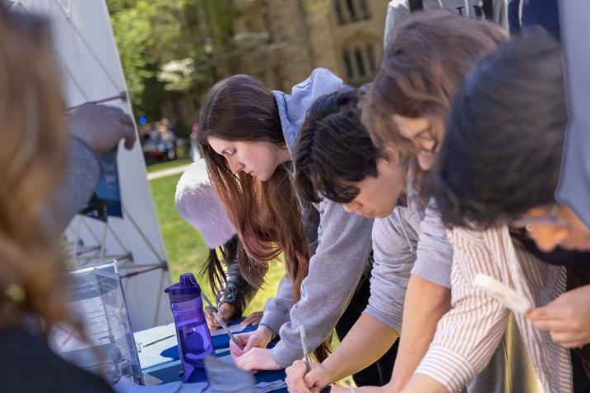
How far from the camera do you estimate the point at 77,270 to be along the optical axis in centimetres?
210

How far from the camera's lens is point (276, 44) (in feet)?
88.5

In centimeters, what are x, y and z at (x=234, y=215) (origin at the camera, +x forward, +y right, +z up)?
(250, -18, -6)

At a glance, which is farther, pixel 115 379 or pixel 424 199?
pixel 115 379

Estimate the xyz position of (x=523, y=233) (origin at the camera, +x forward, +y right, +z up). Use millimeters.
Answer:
(1422, 396, -65)

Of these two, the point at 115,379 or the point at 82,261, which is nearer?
the point at 115,379

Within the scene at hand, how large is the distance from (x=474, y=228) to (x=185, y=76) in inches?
957

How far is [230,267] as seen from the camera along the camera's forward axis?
2857 mm

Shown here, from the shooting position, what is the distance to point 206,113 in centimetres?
234

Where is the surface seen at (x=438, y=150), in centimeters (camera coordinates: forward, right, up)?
(130, 23, 7)

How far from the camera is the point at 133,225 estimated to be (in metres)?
4.37

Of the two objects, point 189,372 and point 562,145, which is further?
point 189,372

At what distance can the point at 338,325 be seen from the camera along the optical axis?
2.63 metres

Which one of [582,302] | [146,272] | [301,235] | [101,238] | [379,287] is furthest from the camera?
[101,238]

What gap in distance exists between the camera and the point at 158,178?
16.5 m

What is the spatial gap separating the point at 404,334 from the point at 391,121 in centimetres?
52

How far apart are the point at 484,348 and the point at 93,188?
30.7 inches

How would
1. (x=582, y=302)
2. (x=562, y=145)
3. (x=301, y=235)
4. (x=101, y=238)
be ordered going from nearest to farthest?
1. (x=562, y=145)
2. (x=582, y=302)
3. (x=301, y=235)
4. (x=101, y=238)

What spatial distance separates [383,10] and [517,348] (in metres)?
26.3

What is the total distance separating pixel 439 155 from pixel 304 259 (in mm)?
1304

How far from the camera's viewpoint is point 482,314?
1496 millimetres

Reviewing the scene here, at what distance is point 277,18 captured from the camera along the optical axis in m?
26.8

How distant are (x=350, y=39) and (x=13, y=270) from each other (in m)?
27.9
